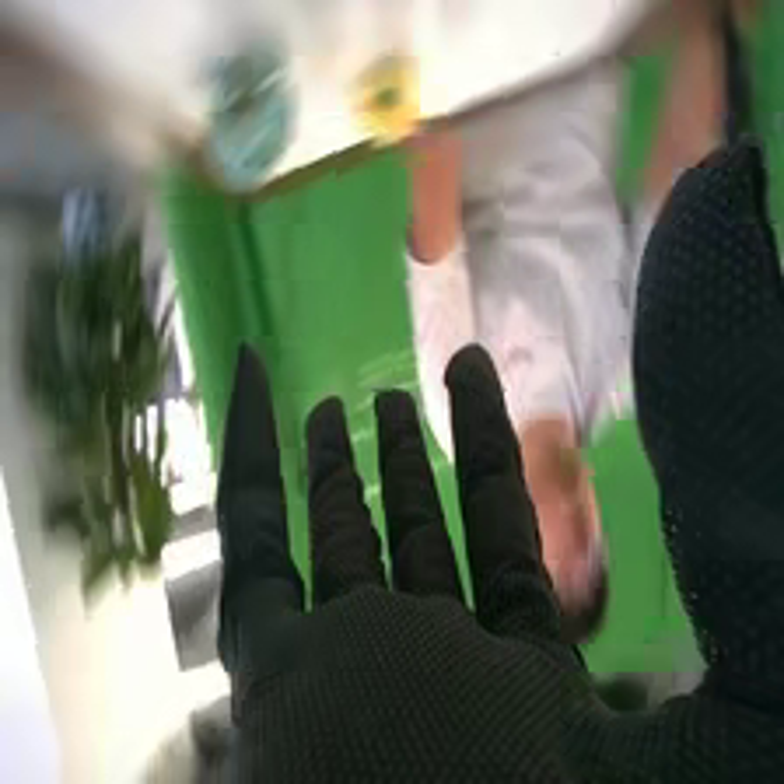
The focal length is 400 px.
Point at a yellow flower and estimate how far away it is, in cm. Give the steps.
Pixel: (386, 92)
Endpoints: (358, 99), (418, 99)
Span in the image = 418 - 358 = 60 px
Real span ≈ 3.6 cm
Distance = focal length × real span / span in the image = 400 × 3.6 / 60 = 24.0 cm
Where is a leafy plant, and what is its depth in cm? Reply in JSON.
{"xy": [96, 355], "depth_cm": 208.4}
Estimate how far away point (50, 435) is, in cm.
202.1
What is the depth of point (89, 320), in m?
2.047
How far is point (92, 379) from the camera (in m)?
2.074
